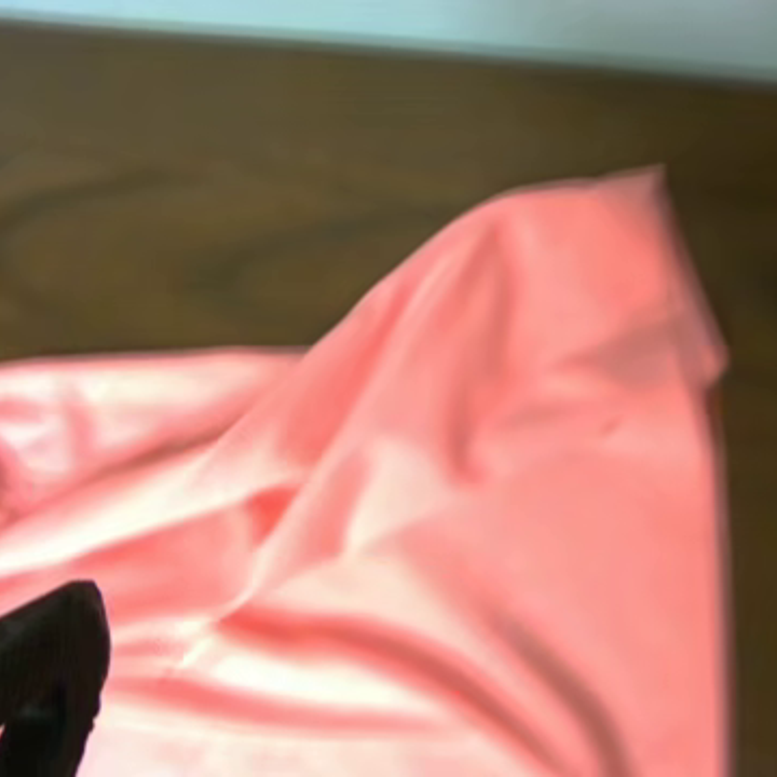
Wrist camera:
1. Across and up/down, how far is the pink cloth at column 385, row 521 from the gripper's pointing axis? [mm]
It's 26 mm left and 83 mm down in the gripper's frame.
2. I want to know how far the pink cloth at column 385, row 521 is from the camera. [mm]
Estimated at 261 mm.
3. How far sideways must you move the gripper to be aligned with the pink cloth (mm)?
Just about 26 mm left.
